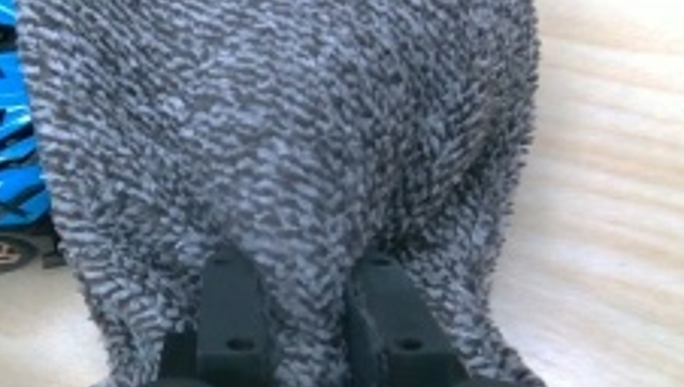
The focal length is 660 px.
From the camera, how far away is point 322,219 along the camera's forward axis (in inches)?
3.74

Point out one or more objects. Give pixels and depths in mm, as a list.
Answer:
- cloth [279,92]: 98 mm

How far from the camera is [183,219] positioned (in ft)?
0.321

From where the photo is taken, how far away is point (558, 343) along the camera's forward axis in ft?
0.430

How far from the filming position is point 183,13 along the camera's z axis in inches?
4.07

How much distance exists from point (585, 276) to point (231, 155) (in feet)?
0.258

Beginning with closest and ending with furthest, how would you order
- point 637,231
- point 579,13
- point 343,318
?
1. point 343,318
2. point 637,231
3. point 579,13

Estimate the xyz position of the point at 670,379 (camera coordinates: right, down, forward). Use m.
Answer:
(0.060, 0.035, 0.129)

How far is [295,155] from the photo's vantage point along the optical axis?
0.314 feet

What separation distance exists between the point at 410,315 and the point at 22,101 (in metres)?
0.095

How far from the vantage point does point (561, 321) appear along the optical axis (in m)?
0.133

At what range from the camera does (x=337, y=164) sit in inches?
3.80

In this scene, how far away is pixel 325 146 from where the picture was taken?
0.096 m

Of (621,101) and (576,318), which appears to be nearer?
(576,318)

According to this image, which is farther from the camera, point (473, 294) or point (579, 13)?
point (579, 13)

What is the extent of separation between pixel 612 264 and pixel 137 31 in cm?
10.0

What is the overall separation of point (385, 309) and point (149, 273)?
0.036 metres

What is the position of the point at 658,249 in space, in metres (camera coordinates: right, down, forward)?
(0.061, 0.012, 0.140)
